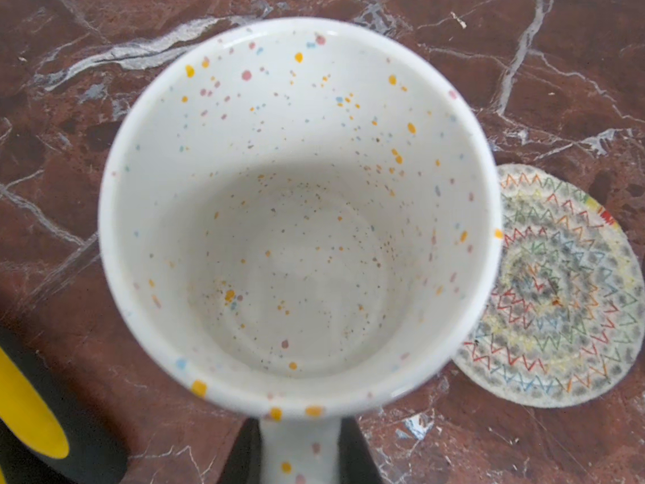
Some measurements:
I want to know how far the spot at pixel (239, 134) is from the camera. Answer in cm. 11.7
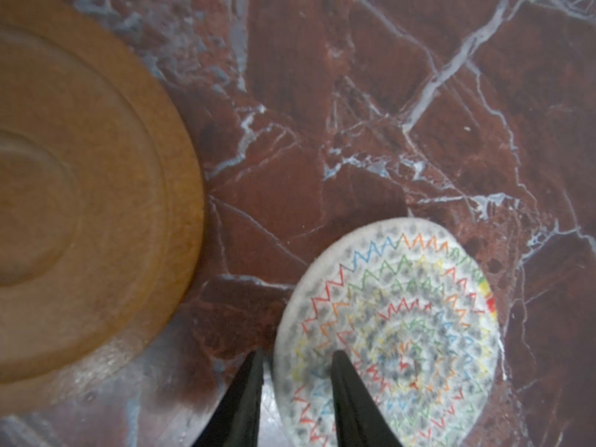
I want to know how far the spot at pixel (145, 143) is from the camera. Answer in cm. 7.4
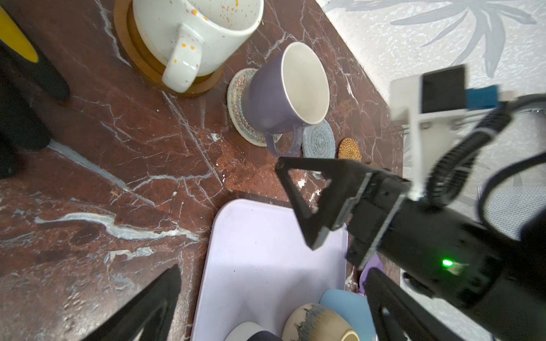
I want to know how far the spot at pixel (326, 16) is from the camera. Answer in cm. 43.5
